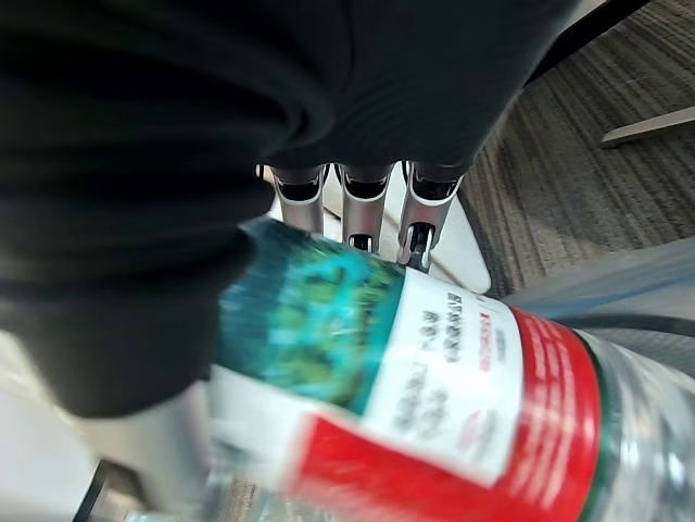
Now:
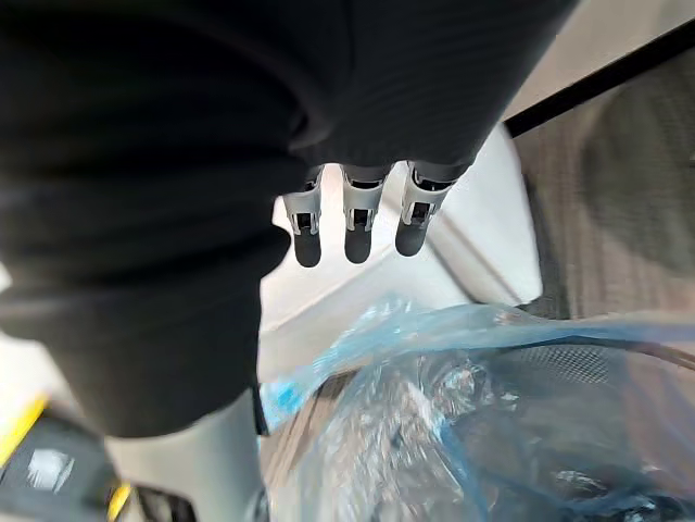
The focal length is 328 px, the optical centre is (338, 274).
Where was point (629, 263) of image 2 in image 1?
[562, 247]
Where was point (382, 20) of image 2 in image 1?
on the gripper
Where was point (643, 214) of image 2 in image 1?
[564, 200]
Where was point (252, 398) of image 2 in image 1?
on the gripper
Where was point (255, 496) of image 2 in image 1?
on the gripper
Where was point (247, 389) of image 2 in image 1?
on the gripper
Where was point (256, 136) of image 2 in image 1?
on the gripper
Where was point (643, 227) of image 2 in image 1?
[567, 211]
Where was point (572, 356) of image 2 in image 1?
hidden
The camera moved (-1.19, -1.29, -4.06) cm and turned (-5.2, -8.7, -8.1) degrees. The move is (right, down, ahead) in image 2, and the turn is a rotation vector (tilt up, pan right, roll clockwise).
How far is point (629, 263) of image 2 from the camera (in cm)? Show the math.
Same point in image 1: (562, 247)
Lens distortion: small
Without the rotation = (562, 247) rotated by (5.2, 8.7, 8.1) degrees = (650, 252)
Parallax in x = 650 − 629 = 21 px
Pixels from centre = 650 − 338 = 312 px
Depth = (focal length × move right − pixels from centre × move ahead) / parallax = (328 × (-1.19) − 312 × (-4.06)) / 21 = (-390.32 − (-1266.72)) / 21 = 876.4 / 21 = 41.7 cm
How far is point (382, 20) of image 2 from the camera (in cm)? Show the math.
Same point in image 1: it moves with the camera, so can't triangulate
Depth ≈ 4.7 cm
